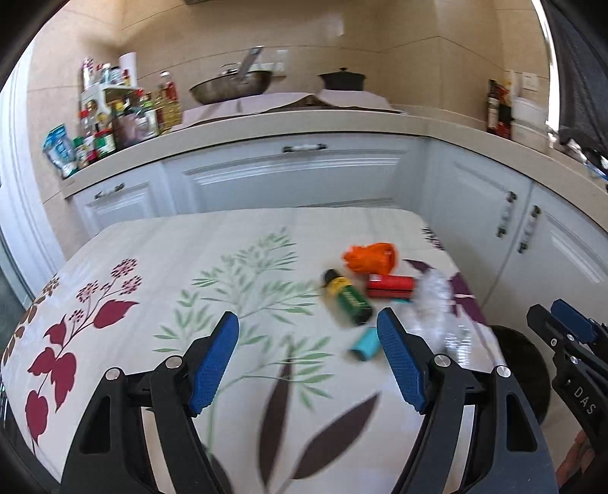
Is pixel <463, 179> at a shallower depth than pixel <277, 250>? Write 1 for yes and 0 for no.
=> 0
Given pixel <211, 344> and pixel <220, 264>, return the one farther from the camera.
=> Pixel <220, 264>
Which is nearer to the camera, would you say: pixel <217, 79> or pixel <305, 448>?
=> Pixel <305, 448>
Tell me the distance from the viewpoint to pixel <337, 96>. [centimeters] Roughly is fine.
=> About 65cm
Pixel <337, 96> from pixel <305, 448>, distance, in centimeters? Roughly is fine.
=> About 86cm
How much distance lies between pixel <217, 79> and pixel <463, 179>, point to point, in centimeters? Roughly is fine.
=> About 83cm
